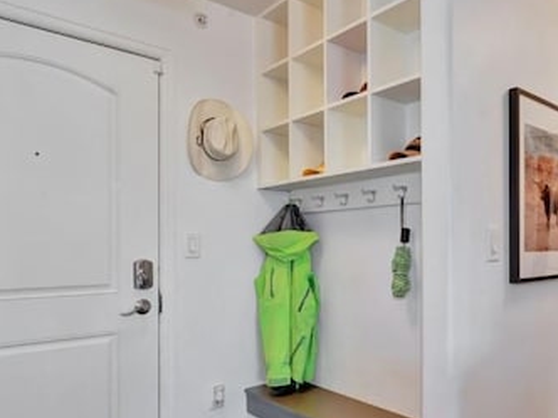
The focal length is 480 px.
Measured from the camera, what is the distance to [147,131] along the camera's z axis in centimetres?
232

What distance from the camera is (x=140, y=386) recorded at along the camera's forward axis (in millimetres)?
2208

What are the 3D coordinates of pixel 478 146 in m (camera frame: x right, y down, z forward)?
(0.65, -0.20, 1.48)

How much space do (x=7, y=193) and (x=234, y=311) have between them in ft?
3.49

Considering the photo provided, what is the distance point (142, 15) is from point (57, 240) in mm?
1049

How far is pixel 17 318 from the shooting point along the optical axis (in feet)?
6.58

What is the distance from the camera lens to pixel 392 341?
2.07m

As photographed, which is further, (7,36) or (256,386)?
(256,386)

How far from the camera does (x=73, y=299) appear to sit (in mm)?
2102

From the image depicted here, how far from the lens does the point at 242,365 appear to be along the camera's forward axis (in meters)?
2.48

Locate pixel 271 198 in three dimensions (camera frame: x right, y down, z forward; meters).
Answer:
(-0.02, -0.05, 2.65)

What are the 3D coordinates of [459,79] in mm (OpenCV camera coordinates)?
(564, -400, 1431)

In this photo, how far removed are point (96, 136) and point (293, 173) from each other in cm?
84

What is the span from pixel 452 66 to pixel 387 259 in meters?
0.97

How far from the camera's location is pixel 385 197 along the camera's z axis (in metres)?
2.13

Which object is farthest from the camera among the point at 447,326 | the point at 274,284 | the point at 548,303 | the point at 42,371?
the point at 274,284

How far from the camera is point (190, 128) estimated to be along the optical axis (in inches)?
95.2

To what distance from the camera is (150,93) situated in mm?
2346

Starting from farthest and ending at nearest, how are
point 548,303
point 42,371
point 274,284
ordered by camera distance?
1. point 274,284
2. point 42,371
3. point 548,303

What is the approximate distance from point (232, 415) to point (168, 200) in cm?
112

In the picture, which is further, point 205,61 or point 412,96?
point 205,61

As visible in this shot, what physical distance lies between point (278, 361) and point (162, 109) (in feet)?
4.27

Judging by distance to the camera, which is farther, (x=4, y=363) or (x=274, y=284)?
(x=274, y=284)
